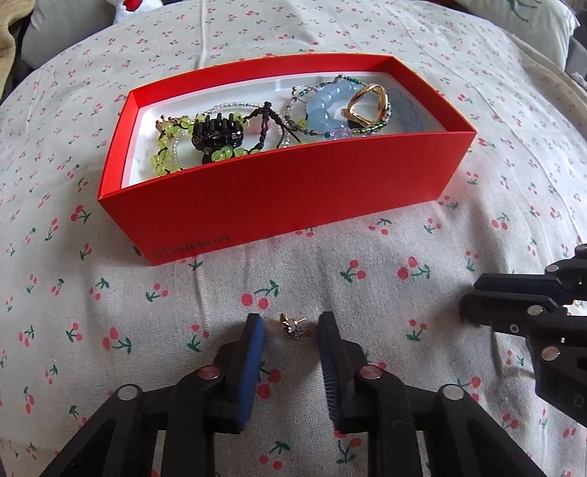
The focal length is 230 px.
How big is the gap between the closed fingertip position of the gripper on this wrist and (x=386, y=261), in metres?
0.06

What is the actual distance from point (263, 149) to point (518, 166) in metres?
0.22

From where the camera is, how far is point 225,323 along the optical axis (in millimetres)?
117

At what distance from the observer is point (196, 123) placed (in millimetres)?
108

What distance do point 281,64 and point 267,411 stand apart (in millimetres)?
190

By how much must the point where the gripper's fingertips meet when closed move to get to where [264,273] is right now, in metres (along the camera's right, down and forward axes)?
(-0.014, -0.022, 0.000)

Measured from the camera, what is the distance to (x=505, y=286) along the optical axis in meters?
0.10

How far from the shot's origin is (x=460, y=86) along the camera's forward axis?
0.736 feet

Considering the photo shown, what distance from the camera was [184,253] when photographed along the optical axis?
13.0 centimetres

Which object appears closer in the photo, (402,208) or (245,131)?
(245,131)

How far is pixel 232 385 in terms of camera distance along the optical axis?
0.07 meters

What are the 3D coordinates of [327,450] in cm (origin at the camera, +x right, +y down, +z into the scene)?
(1.4, 8.6, 9.0)

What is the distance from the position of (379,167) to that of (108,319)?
0.503ft

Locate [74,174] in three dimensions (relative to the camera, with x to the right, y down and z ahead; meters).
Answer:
(-0.178, -0.059, 0.159)

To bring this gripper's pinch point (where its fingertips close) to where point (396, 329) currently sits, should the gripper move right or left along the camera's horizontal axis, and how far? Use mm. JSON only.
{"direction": "right", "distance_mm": 49}

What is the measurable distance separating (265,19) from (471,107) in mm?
281

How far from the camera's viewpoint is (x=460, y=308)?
118mm

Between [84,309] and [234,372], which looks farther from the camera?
[84,309]

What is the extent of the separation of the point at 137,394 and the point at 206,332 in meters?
0.05

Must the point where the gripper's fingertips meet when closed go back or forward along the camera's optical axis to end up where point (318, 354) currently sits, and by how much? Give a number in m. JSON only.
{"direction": "back", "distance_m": 0.018}

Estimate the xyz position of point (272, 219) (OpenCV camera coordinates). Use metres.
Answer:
(-0.010, -0.013, 0.128)

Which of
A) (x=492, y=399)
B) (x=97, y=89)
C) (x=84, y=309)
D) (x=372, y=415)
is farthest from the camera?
(x=97, y=89)

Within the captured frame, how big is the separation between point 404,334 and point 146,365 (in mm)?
123

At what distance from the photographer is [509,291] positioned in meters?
0.10

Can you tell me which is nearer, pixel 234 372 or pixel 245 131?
pixel 234 372

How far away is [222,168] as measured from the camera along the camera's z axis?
0.09 metres

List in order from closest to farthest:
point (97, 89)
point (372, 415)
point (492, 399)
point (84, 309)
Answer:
1. point (372, 415)
2. point (492, 399)
3. point (84, 309)
4. point (97, 89)
